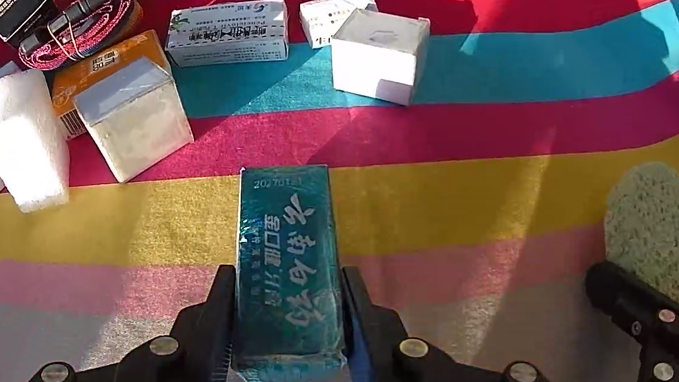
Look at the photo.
Query: With left and right reversed by mistake, which of the teal packet seen at (285,268) or the foam block seen at (23,140) would be picked as 'the one on the left'?
Result: The teal packet.
Query: If the picture were rotated 90 degrees to the left, would the foam block seen at (23,140) sit below or above the teal packet seen at (285,268)?
Result: Below.
